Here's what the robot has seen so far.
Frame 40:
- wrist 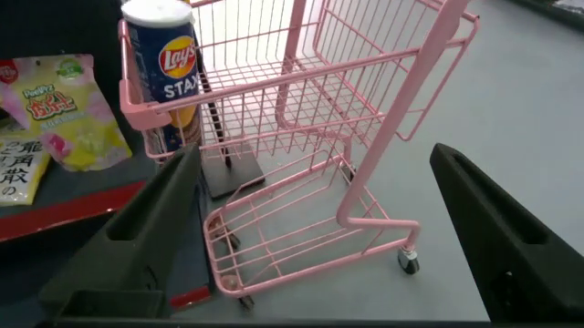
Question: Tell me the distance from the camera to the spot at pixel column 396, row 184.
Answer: 119.5 cm

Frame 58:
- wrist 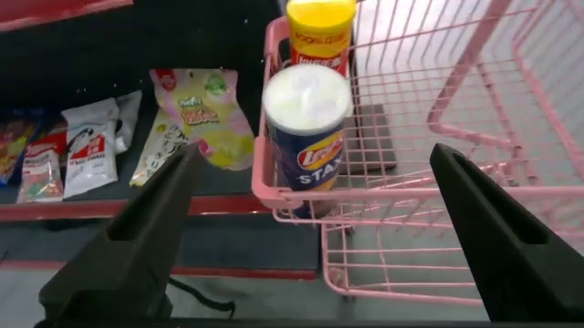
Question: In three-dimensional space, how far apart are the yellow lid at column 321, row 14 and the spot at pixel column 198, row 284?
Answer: 98.7 cm

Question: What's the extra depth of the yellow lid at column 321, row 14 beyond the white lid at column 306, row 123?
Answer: 7.3 cm

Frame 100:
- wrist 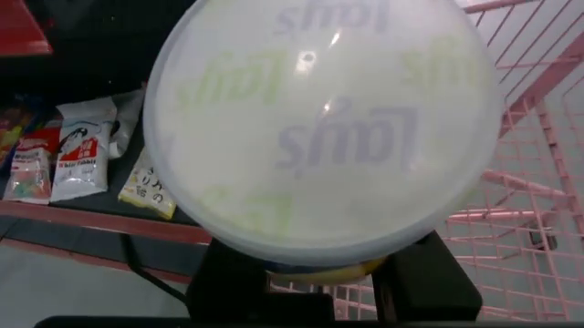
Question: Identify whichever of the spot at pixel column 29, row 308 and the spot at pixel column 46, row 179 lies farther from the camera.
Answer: the spot at pixel column 29, row 308

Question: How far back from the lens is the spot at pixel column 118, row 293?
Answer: 103.0 cm

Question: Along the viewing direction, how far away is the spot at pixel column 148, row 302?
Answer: 99.0 cm

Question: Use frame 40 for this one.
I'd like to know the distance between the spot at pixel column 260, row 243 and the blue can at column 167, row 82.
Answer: 74.8 cm

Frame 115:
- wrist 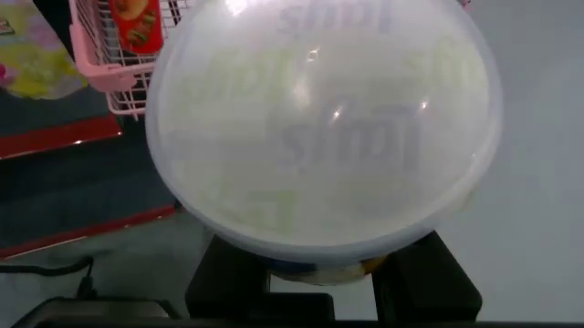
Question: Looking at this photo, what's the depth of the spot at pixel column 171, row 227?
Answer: 96.8 cm

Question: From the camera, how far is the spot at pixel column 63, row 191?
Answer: 86.3 cm

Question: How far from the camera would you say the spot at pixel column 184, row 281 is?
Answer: 93.2 cm

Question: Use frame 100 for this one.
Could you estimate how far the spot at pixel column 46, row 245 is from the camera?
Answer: 107.6 cm

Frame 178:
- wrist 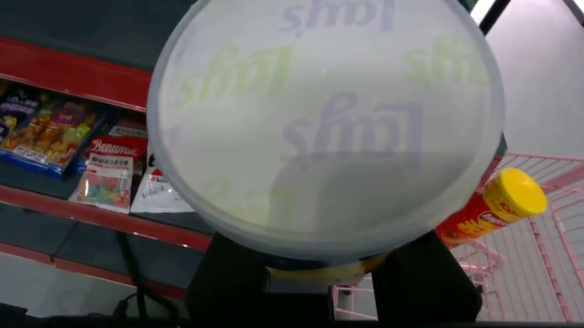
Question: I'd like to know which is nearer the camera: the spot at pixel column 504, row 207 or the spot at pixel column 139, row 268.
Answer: the spot at pixel column 504, row 207

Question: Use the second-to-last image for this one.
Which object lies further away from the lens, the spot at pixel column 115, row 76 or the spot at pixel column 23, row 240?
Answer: the spot at pixel column 23, row 240

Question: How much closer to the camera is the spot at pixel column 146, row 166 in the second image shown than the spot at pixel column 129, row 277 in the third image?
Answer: 41.4 cm

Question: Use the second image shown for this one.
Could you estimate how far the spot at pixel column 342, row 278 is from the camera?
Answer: 84.6 cm

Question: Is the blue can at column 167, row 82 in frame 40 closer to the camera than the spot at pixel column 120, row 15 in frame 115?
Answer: yes

